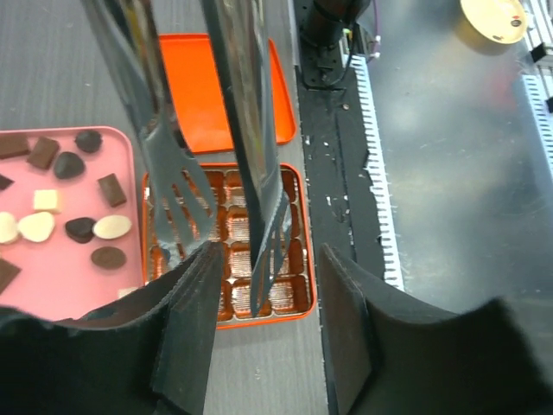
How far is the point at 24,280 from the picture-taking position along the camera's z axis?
0.364 m

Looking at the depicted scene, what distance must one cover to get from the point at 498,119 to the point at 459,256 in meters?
0.280

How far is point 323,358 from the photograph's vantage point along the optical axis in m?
0.421

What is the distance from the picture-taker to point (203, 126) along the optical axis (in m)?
0.460

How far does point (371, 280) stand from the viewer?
3.93 inches

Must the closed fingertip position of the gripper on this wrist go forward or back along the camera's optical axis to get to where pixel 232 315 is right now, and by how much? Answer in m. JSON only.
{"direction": "forward", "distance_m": 0.250}

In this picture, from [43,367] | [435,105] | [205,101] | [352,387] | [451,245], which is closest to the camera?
[43,367]

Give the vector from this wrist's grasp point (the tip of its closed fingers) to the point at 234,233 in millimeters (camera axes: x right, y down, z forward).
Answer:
(-50, 13, 279)

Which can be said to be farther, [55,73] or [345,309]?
[55,73]

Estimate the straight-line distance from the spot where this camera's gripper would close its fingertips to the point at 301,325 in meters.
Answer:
0.306

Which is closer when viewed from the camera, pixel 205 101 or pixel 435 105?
pixel 205 101

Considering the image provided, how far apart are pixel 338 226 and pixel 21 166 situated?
40.1cm

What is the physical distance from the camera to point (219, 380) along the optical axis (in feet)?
1.265

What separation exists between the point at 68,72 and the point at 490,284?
666 mm

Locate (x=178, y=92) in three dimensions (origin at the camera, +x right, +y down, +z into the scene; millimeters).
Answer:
(-136, -162, 467)

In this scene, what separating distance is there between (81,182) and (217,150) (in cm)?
16.9

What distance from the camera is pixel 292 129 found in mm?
492

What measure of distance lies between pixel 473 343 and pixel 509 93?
753 mm

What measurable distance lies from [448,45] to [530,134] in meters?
0.222

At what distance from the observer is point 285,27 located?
546mm

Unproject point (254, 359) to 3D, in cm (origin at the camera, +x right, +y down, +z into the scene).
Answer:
(-2.7, 17.8, 40.1)

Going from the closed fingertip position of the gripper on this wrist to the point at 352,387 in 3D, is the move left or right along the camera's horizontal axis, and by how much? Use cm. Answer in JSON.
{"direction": "right", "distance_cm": 2.4}

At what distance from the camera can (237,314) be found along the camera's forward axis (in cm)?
40.1

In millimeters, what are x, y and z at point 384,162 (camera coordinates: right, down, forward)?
(164, -71, 520)

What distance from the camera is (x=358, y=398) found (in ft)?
0.280

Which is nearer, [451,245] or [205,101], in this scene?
[205,101]

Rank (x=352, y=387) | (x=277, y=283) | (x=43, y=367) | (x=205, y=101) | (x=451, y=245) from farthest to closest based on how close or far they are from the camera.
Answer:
(x=451, y=245) > (x=205, y=101) > (x=277, y=283) > (x=352, y=387) > (x=43, y=367)
